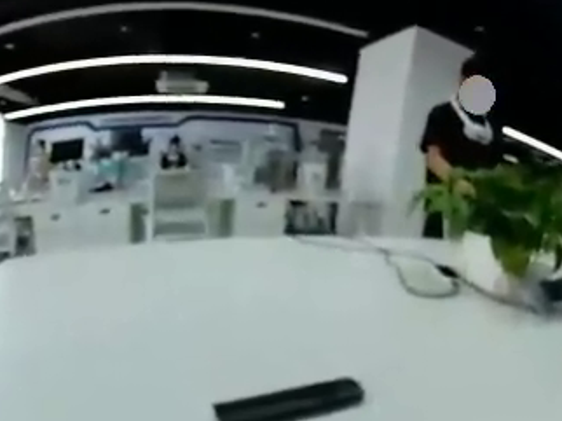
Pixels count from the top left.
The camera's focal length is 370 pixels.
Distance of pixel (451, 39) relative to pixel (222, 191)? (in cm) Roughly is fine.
They're about 242cm apart.
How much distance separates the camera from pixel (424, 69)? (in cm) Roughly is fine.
It's roughly 289cm from the lens.
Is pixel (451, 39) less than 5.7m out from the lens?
yes
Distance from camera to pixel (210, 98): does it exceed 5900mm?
no
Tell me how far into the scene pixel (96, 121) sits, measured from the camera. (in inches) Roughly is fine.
Roughly 174in.
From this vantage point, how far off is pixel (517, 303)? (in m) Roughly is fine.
Roughly 0.63m from the viewpoint.
